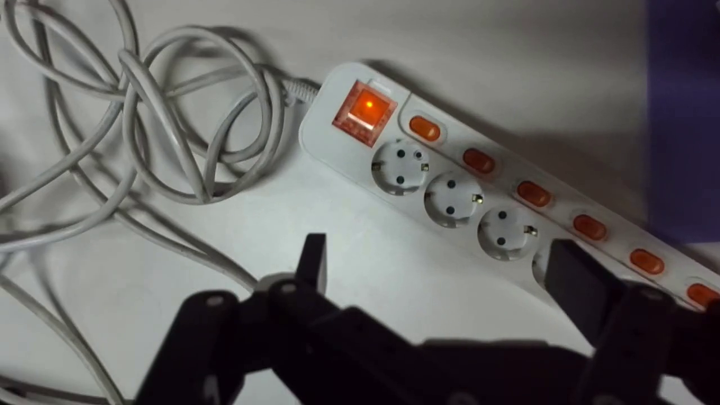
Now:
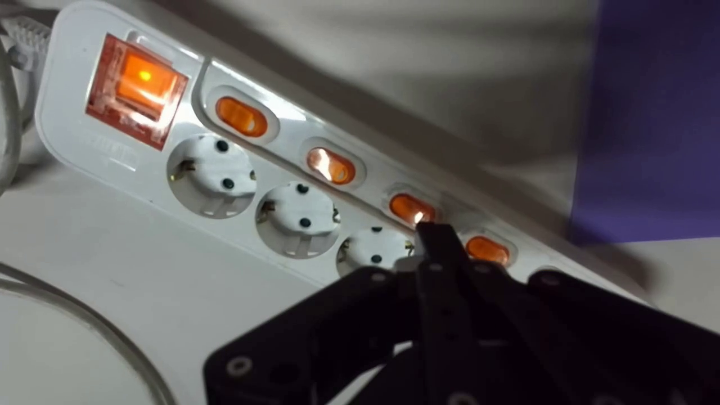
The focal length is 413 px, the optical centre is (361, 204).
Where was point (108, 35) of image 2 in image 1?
[357, 80]
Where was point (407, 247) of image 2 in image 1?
[525, 232]
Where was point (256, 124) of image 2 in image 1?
[433, 133]
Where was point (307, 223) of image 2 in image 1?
[451, 210]
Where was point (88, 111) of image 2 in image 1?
[333, 123]
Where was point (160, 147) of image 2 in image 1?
[371, 146]
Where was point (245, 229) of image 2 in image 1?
[416, 203]
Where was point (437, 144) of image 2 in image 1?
[543, 163]
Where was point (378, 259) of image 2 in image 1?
[502, 241]
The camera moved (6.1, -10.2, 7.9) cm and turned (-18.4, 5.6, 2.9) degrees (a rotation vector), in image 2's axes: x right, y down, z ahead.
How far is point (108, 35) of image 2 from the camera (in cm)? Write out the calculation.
Same point in image 1: (357, 80)
Lens distortion: small
Without the rotation = (357, 80) rotated by (18.4, -5.6, -2.9) degrees = (301, -86)
Shift in x = 301 − 108 = 193 px
Pixels from centre = 301 − 361 = -60 px
Depth = (focal length × move right − pixels from centre × move ahead) / shift = (413 × 6.1 − (-60) × 7.9) / 193 = (2519.3 − (-474)) / 193 = 2993.3 / 193 = 15.5 cm
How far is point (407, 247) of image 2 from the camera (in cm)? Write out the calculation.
Same point in image 1: (525, 232)
Lens distortion: small
Without the rotation = (525, 232) rotated by (18.4, -5.6, -2.9) degrees = (482, 91)
Shift in y = 91 − 247 = -156 px
Pixels from centre = 91 − 204 = -113 px
Depth = (focal length × move down − pixels from centre × move ahead) / shift = (413 × (-10.2) − (-113) × 7.9) / (-156) = (-4212.6 − (-892.7)) / (-156) = -3319.9 / (-156) = 21.3 cm
